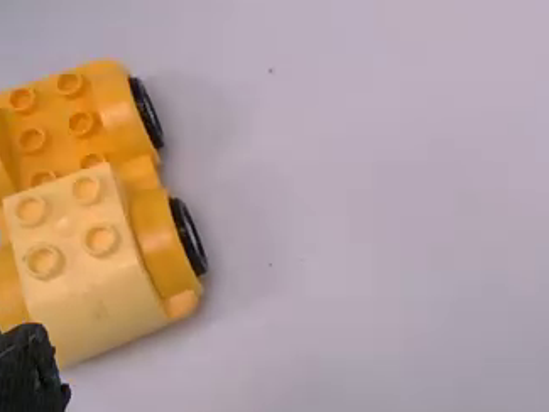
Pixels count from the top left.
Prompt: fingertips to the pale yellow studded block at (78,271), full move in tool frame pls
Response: Left 84 mm, down 47 mm, forward 77 mm

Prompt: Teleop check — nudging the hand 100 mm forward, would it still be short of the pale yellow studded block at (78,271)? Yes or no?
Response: No

